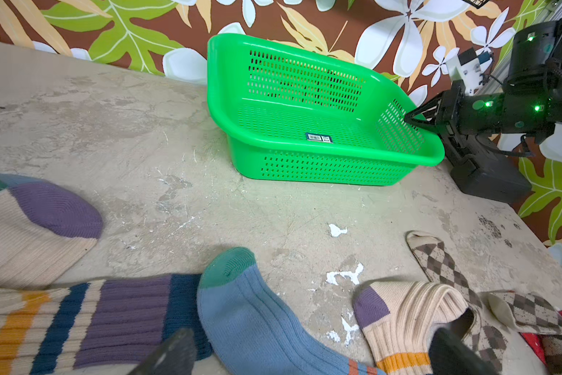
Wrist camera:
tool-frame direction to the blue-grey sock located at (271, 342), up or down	down
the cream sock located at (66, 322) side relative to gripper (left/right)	left
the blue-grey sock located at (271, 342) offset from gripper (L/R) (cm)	left: 4.0
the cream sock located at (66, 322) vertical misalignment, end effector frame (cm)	down: 7.3
